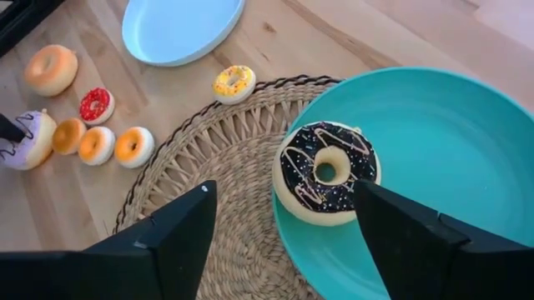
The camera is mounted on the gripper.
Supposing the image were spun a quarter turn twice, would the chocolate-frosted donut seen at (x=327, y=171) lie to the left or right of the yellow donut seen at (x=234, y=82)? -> Left.
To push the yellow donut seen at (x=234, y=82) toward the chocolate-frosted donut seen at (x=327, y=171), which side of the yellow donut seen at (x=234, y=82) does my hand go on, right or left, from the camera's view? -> Left.
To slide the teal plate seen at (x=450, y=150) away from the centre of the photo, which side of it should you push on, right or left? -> Left.
